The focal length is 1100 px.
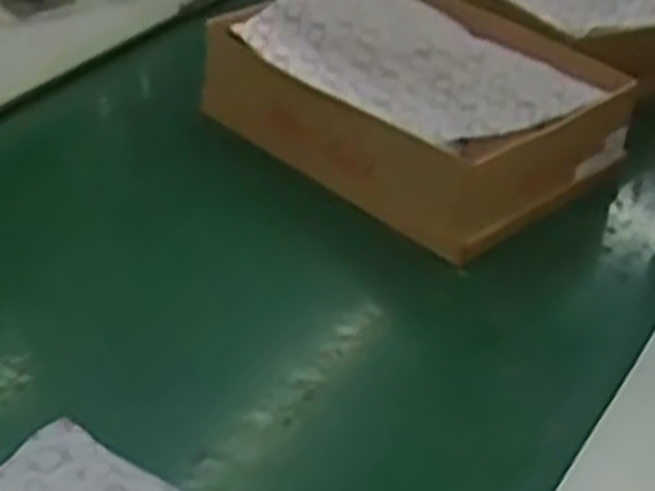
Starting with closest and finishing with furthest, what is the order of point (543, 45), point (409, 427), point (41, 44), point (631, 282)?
point (409, 427)
point (631, 282)
point (543, 45)
point (41, 44)

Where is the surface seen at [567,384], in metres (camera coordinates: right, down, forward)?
(0.222, 0.128, 1.009)

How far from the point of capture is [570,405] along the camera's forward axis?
101.0cm

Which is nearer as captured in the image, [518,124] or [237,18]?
[518,124]

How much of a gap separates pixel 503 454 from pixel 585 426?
8.4 centimetres

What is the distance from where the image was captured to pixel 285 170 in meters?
1.335

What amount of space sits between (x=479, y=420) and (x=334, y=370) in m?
0.144

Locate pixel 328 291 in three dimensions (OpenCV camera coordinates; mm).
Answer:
(2, 51, 1207)

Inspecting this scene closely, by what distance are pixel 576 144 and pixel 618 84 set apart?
94 mm

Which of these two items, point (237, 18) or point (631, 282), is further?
point (237, 18)

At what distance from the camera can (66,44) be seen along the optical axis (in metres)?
1.581

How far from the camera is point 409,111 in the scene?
1.336m

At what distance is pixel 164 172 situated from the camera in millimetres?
1388

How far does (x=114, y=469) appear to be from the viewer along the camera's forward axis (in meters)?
0.940

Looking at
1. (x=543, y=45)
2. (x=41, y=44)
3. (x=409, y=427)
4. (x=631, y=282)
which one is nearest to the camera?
(x=409, y=427)

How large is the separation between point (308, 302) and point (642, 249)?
0.418 meters

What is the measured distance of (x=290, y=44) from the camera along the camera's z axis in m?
1.423

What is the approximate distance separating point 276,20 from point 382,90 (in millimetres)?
178

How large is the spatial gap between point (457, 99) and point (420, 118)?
0.173 ft

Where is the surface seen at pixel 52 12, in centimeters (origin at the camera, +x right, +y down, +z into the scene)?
(-39.1, -33.1, 158.1)

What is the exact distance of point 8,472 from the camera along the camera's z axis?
93.8 centimetres

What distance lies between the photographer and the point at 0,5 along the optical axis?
161.3 centimetres

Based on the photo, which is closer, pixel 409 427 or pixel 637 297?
pixel 409 427
